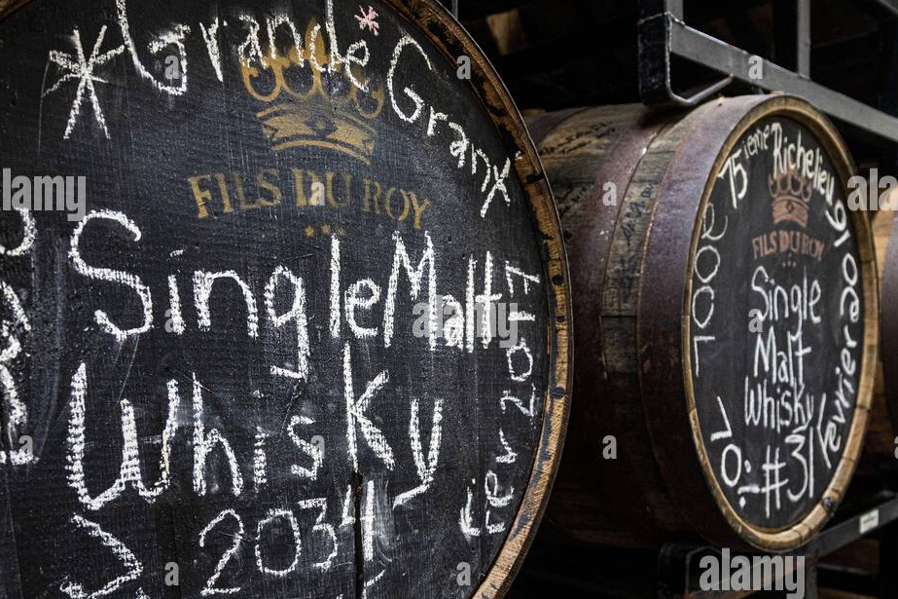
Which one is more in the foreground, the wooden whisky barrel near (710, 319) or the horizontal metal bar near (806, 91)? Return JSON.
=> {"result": "wooden whisky barrel"}
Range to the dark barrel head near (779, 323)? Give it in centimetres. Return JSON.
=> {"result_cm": 154}
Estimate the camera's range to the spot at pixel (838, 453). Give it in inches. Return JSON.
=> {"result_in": 66}
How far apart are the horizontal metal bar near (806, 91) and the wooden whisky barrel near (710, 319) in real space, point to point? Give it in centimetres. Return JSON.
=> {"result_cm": 51}
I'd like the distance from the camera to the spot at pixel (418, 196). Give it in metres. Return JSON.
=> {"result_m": 1.11}
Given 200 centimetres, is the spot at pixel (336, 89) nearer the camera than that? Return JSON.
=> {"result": true}
